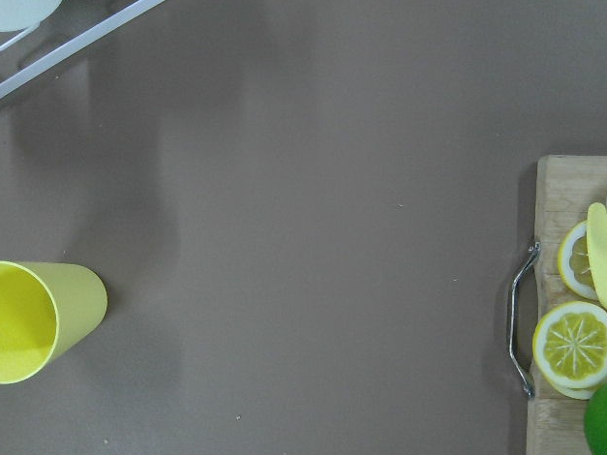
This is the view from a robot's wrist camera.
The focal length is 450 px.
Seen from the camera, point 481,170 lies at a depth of three hundred thirty-seven millimetres.
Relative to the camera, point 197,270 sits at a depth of three hundred fifty millimetres.
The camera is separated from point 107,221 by three hundred fifty-four millimetres.
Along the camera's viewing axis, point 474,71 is three hundred thirty-seven millimetres out.
